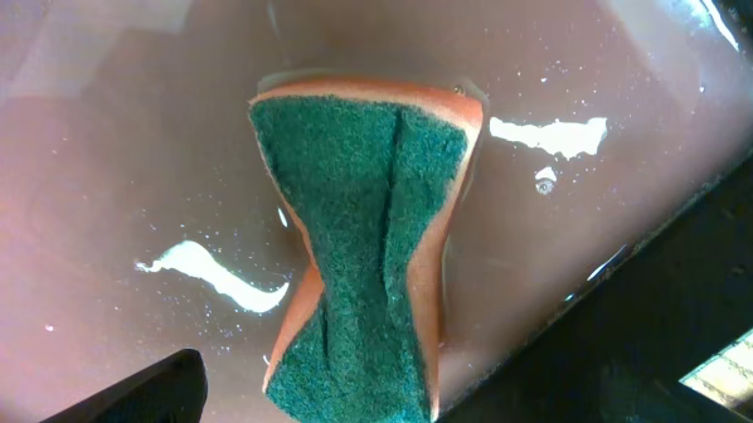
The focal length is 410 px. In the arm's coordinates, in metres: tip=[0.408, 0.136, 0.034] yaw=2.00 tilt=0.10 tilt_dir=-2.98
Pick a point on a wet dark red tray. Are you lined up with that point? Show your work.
Wet dark red tray: at (113, 150)
Going straight down, the gripper lands at: (400, 342)
Error right in the picture ≈ -0.078 m
Error up in the picture ≈ 0.046 m
Picture right, in the arm's axes = (cos(yaw), sin(yaw)) = (cos(2.00), sin(2.00)) = (-0.416, 0.909)
Picture up, in the arm's axes = (-sin(yaw), cos(yaw)) = (-0.909, -0.416)
Move = error right · picture right + error up · picture up = -0.078 · (-0.416, 0.909) + 0.046 · (-0.909, -0.416) = (-0.009, -0.090) m
New position = tip + move = (0.408, 0.136) + (-0.009, -0.090) = (0.399, 0.046) m
Distance to move = √((-0.009)² + (-0.090)²) = 0.090 m
Lined up (within 0.02 m)? 0.090 ≥ 0.02, so no
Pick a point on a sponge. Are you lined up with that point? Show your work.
Sponge: at (365, 257)
Going straight down, the gripper lands at: (400, 342)
Error right in the picture ≈ -0.008 m
Error up in the picture ≈ 0.025 m
Picture right, in the arm's axes = (cos(yaw), sin(yaw)) = (cos(2.00), sin(2.00)) = (-0.416, 0.909)
Picture up, in the arm's axes = (-sin(yaw), cos(yaw)) = (-0.909, -0.416)
Move = error right · picture right + error up · picture up = -0.008 · (-0.416, 0.909) + 0.025 · (-0.909, -0.416) = (-0.019, -0.018) m
New position = tip + move = (0.408, 0.136) + (-0.019, -0.018) = (0.389, 0.118) m
Distance to move = √((-0.019)² + (-0.018)²) = 0.026 m
Lined up (within 0.02 m)? 0.026 ≥ 0.02, so no
